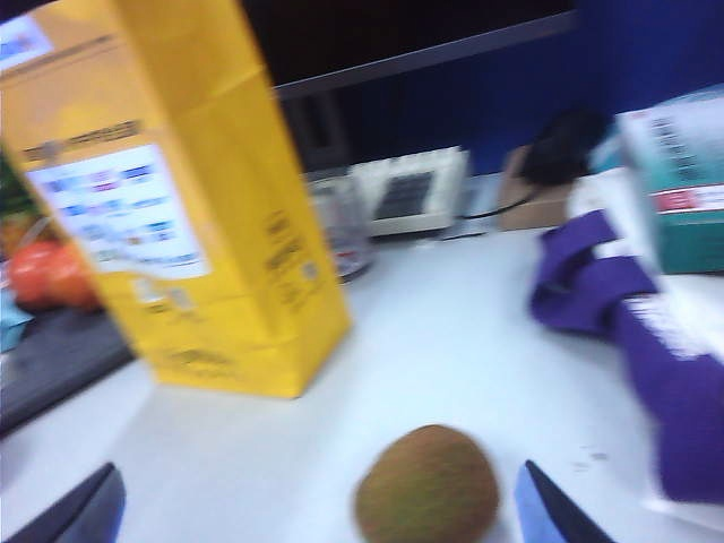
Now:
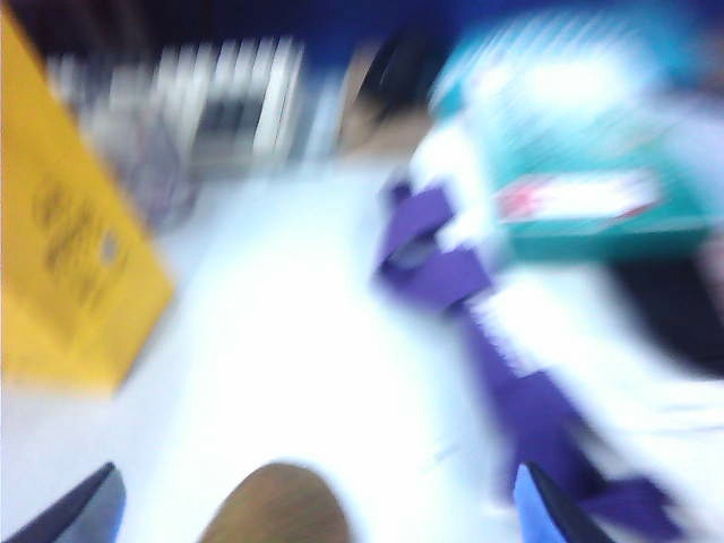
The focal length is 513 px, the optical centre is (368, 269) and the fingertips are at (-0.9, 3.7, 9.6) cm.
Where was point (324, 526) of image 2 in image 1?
[472, 470]
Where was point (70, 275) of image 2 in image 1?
[281, 280]
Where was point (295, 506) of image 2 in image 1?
[449, 449]
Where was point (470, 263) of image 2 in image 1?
[628, 266]
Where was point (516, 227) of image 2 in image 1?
[672, 218]
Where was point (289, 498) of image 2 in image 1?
[444, 442]
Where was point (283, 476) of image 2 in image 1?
[440, 431]
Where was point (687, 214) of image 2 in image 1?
out of view
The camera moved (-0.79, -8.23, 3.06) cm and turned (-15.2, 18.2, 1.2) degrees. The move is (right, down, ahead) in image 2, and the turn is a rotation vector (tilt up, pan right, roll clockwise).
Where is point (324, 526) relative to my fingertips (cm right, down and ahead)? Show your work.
Same point in image 1: (472, 470)
Lens distortion: small
Without the rotation = (472, 470) rotated by (15.2, -18.2, -1.2) degrees = (308, 322)
Disparity in y = 322 − 526 = -204 px
Pixels from centre = 322 − 269 = 53 px
Depth = (focal length × move down − pixels from centre × move ahead) / disparity = (513 × (-8.23) − 53 × 3.06) / (-204) = (-4221.99 − 162.18) / (-204) = -4384.17 / (-204) = 21.5 cm
Right of the camera = (x − centre x) × depth / focal length = (324 − 368) × 21.5 / 513 = -1.8 cm
Down from the camera = (y − centre y) × depth / focal length = (526 − 269) × 21.5 / 513 = 10.8 cm
From the fingertips = (right, down, depth) − fingertips = (-1.8, 10.8, 21.5) − (-0.9, 3.7, 9.6) = (-0.9, 7.1, 11.9) cm
Between the fingers? no
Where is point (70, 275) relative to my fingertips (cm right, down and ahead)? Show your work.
Same point in image 1: (281, 280)
Lens distortion: small
Without the rotation = (281, 280) rotated by (15.2, -18.2, -1.2) degrees = (89, 137)
Disparity in y = 137 − 275 = -138 px
Pixels from centre = 137 − 269 = -132 px
Depth = (focal length × move down − pixels from centre × move ahead) / disparity = (513 × (-8.23) − (-132) × 3.06) / (-138) = (-4221.99 − (-403.92)) / (-138) = -3818.07 / (-138) = 27.7 cm
Right of the camera ≈ -15.9 cm
Down from the camera ≈ 0.3 cm
From the fingertips = (right, down, depth) − fingertips = (-15.9, 0.3, 27.7) − (-0.9, 3.7, 9.6) = (-15.0, -3.4, 18.1) cm
Between the fingers? no
